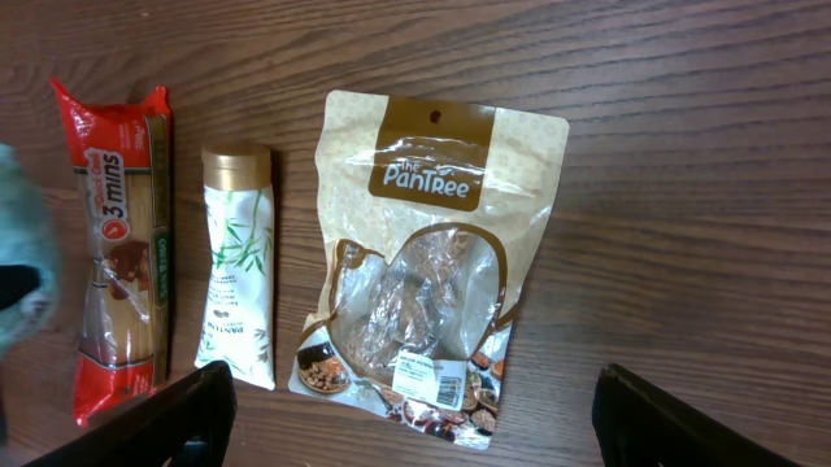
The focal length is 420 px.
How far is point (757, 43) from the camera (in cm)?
21.1
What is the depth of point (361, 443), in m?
0.35
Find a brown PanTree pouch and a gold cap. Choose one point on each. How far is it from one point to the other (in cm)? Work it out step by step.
Brown PanTree pouch: pixel (422, 247), depth ≈ 27.1 cm
Gold cap: pixel (236, 167), depth ≈ 29.4 cm
Difference in the image plane ≈ 14.0 cm
Depth difference = 29.4 - 27.1 = 2.3 cm
Total distance = √(difference in the image plane² + depth difference²) = √(14.0² + 2.3²) = 14.2 cm
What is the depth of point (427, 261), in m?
0.27
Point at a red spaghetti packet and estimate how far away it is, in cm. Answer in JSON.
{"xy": [120, 247], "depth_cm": 35.0}
